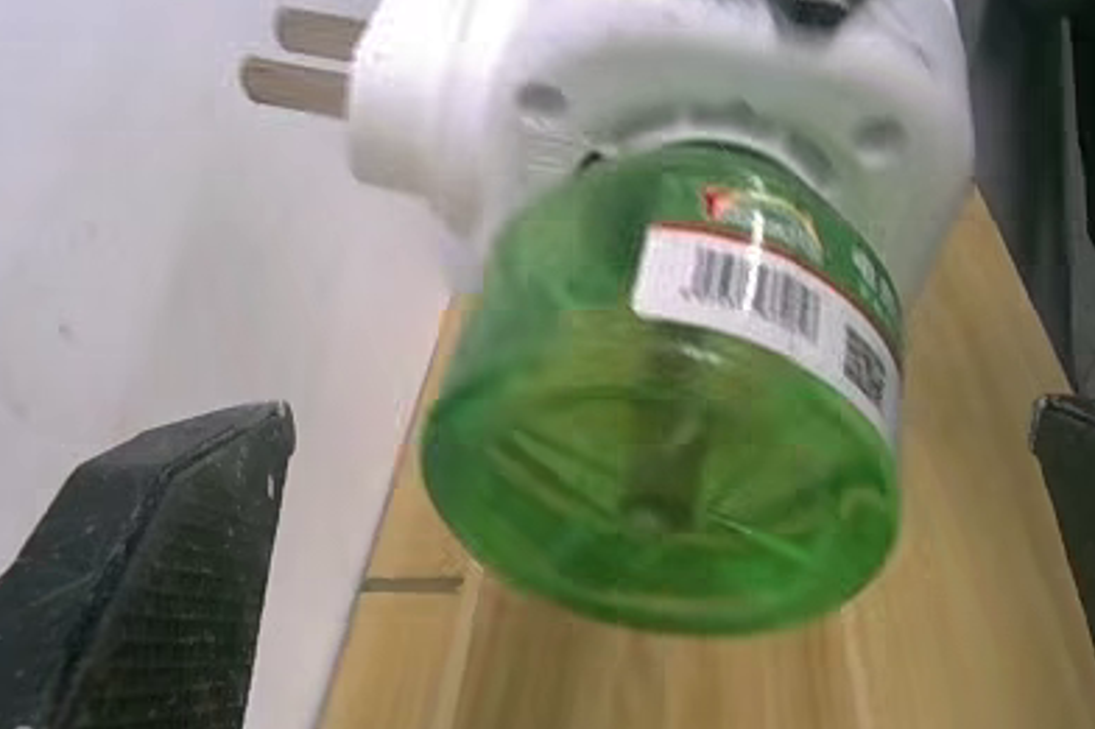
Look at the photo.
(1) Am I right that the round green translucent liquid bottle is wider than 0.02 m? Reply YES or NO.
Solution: YES
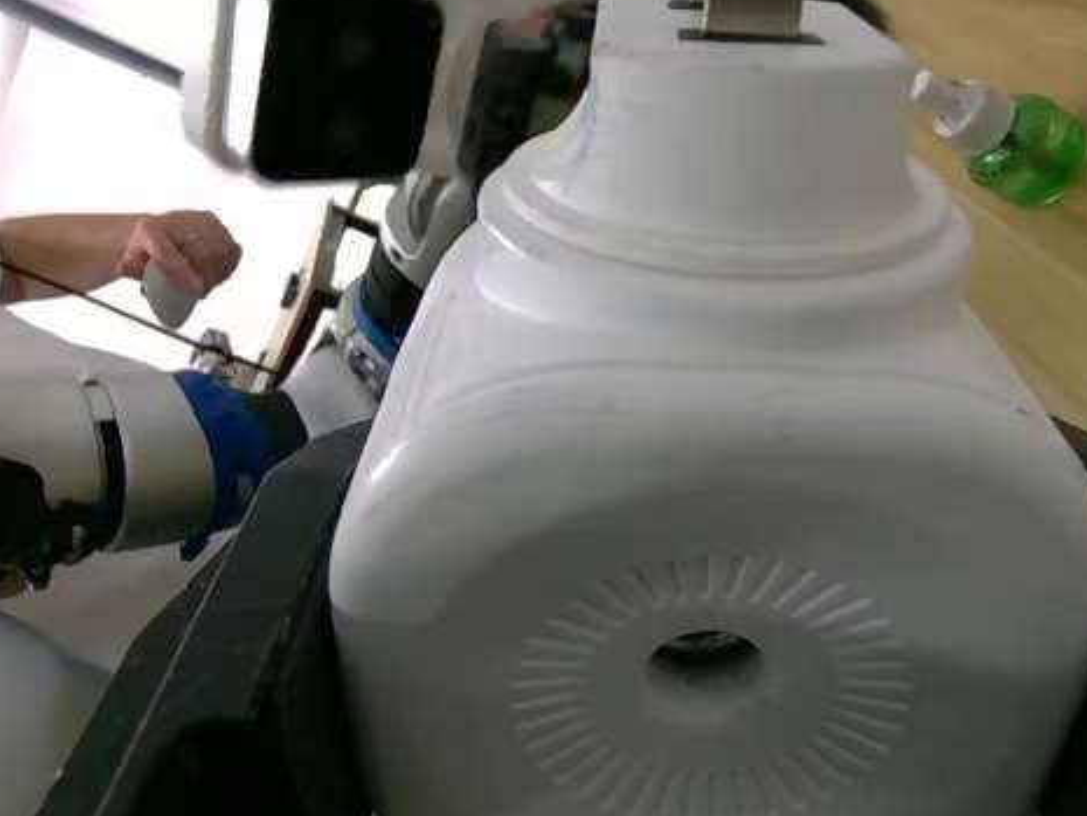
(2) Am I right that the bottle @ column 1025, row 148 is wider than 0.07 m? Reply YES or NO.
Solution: NO
